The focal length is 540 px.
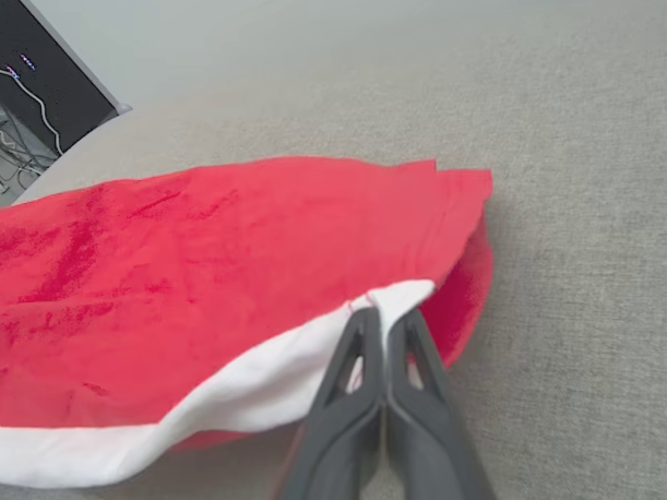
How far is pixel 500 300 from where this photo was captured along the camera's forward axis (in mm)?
200

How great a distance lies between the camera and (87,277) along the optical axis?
0.869 feet

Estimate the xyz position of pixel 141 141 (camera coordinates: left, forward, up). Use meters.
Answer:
(0.184, 0.529, 0.105)

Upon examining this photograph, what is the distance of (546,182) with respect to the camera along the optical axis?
230 millimetres

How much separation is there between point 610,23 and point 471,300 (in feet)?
0.753

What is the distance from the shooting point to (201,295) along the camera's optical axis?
224 millimetres

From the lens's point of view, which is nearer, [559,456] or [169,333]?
[559,456]

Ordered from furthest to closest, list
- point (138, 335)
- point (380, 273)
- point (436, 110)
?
1. point (436, 110)
2. point (138, 335)
3. point (380, 273)

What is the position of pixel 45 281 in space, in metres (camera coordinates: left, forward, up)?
(0.135, 0.265, -0.014)

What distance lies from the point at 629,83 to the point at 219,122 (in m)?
0.322

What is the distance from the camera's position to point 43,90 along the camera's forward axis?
1.518m

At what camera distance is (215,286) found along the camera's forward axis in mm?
224

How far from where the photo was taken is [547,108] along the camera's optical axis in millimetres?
269

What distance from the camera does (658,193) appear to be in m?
0.198

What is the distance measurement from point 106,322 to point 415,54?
28.6 cm

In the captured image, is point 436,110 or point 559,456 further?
point 436,110

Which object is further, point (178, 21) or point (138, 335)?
point (178, 21)

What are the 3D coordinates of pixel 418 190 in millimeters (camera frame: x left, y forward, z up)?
(-34, 210, 23)

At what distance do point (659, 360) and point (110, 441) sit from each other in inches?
6.79

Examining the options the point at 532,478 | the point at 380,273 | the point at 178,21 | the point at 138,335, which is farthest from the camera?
the point at 178,21

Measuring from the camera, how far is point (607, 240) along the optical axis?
19.5 centimetres

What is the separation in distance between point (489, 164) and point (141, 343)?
6.80 inches

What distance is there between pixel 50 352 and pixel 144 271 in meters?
0.050
